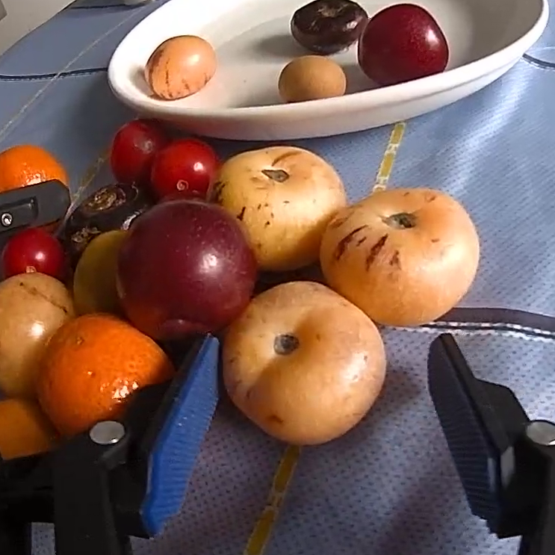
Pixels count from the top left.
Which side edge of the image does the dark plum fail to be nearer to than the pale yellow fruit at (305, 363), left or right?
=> right
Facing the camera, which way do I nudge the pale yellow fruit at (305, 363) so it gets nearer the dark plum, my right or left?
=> right
